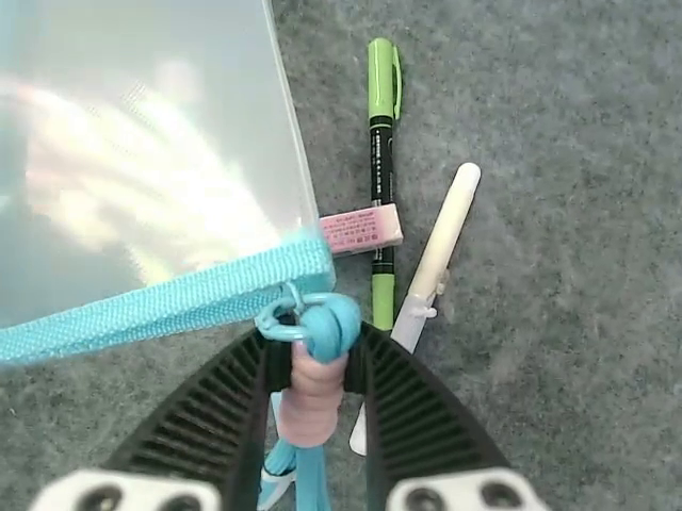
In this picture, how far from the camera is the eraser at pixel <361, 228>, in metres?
Somewhere near 0.206 metres.

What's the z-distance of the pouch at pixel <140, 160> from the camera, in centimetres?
Somewhere near 21.0 centimetres.

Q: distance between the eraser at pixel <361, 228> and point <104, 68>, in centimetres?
roughly 14.0 centimetres

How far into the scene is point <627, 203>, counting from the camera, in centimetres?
Point <627, 203> sits about 24.6 centimetres away.

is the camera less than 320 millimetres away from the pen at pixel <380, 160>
Yes.

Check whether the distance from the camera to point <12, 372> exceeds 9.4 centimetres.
Yes.

